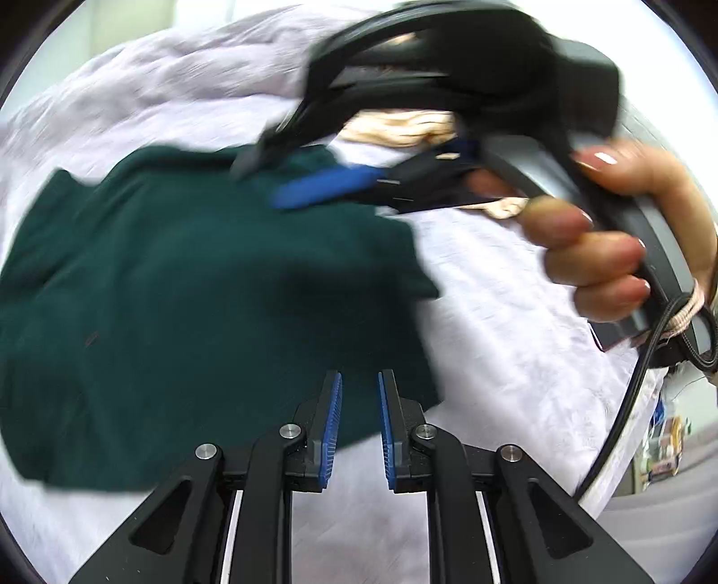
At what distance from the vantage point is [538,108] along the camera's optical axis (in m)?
0.066

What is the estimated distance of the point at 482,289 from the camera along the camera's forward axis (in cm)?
31.3

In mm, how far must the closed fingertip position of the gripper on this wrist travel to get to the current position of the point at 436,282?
188

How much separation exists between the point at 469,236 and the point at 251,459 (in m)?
0.370

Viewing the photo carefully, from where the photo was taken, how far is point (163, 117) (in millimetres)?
358

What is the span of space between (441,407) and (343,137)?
0.397 metres

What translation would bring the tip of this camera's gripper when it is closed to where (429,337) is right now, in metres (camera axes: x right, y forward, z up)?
(0.065, 0.121, 0.004)

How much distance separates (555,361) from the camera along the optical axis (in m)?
0.297

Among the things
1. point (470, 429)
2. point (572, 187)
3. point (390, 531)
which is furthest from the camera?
point (470, 429)

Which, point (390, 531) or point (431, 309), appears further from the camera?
point (431, 309)

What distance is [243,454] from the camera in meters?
0.068

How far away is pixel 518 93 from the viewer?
0.068m

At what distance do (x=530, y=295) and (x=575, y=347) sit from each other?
0.119 metres

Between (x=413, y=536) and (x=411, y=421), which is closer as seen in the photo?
(x=411, y=421)

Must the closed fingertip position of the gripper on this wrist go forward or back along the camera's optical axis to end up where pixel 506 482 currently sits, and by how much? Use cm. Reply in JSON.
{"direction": "back", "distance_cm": 8.0}

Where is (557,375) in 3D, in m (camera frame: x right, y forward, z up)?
(0.258, 0.285, -0.093)

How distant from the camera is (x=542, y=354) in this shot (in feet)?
0.971

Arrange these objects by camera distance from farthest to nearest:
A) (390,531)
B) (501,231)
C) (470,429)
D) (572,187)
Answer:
(501,231) → (470,429) → (390,531) → (572,187)

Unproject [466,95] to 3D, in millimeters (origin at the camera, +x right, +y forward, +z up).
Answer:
(49, 92, 97)

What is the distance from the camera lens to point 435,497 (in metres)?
0.051

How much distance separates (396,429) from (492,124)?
0.125 m

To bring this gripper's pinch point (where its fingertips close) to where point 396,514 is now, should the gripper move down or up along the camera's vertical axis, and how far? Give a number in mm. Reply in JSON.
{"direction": "down", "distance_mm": 125}

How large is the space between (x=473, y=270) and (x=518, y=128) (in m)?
0.257

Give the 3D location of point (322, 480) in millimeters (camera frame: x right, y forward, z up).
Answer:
(-10, 62, -47)

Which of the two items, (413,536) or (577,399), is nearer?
(413,536)

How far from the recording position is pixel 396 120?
0.416m

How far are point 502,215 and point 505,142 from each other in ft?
1.214
